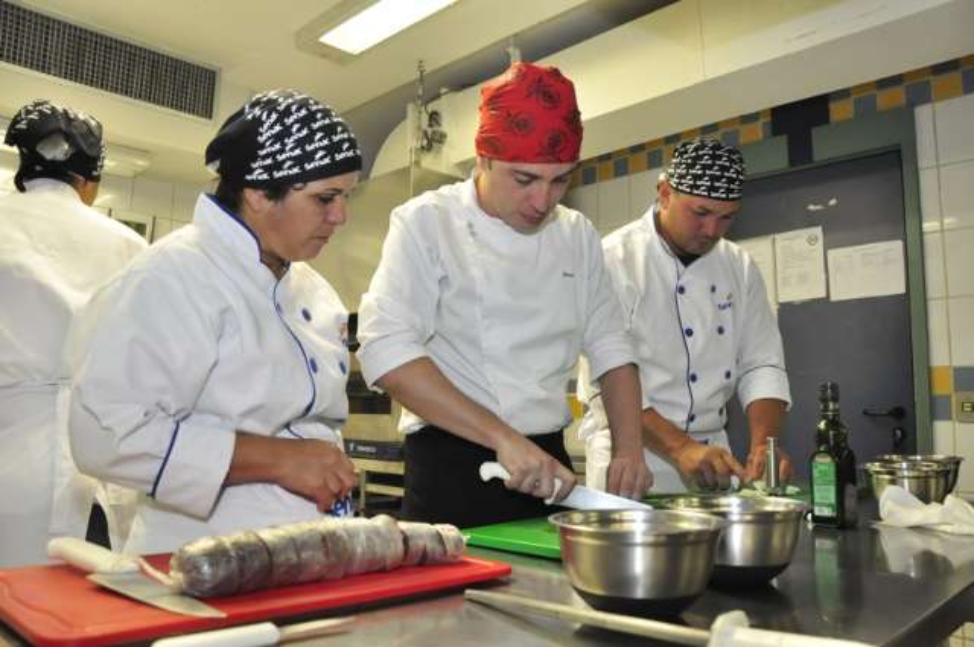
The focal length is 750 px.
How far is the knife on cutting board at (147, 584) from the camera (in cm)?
77.1
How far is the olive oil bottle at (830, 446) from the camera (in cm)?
131.6
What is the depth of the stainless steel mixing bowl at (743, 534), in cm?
84.3
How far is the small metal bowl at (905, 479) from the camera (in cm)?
152.2
